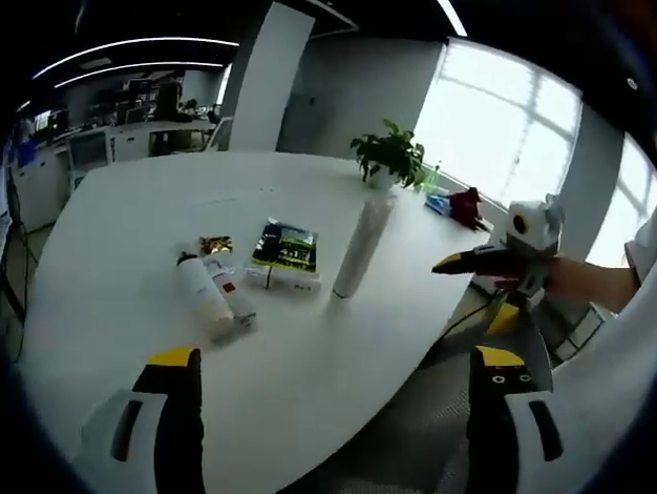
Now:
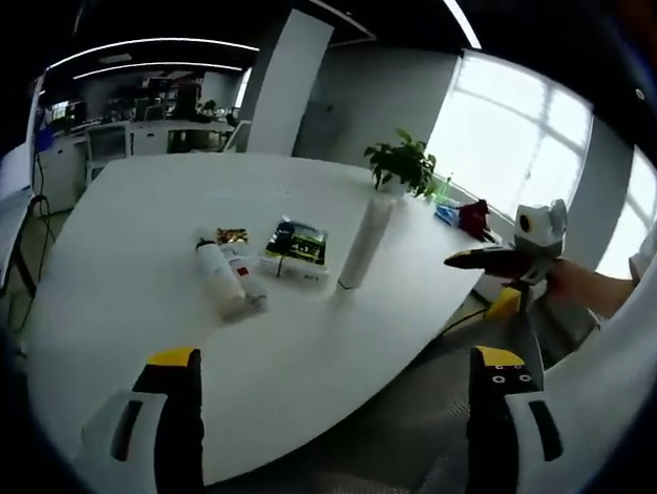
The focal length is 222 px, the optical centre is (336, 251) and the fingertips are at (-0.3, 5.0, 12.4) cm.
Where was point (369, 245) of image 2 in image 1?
[366, 250]
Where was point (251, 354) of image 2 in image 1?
[245, 380]
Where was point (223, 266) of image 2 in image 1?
[207, 284]
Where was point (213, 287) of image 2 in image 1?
[198, 308]
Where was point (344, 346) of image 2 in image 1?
[343, 362]
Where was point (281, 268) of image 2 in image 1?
[270, 279]
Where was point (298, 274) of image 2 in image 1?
[288, 285]
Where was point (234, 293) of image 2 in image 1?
[221, 315]
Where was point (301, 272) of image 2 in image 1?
[292, 282]
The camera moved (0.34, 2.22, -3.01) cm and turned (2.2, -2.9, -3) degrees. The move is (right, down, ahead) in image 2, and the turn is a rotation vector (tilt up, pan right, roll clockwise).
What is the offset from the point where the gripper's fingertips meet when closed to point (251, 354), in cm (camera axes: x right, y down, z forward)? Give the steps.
In image 1: (245, 380)
Lens distortion: too large to triangulate
Depth ≈ 23.4 cm
Right of the camera ≈ -10.2 cm
Down from the camera ≈ 12.5 cm
Offset = (right, down, depth) − fingertips = (-10.2, 12.5, 23.4) − (-0.3, 5.0, 12.4) = (-9.9, 7.5, 11.0) cm
Between the fingers? no
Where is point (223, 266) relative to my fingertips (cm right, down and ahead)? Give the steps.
In image 1: (207, 284)
Lens distortion: too large to triangulate
Depth ≈ 29.2 cm
Right of the camera ≈ -16.3 cm
Down from the camera ≈ 2.2 cm
Offset = (right, down, depth) − fingertips = (-16.3, 2.2, 29.2) − (-0.3, 5.0, 12.4) = (-16.0, -2.8, 16.8) cm
Between the fingers? no
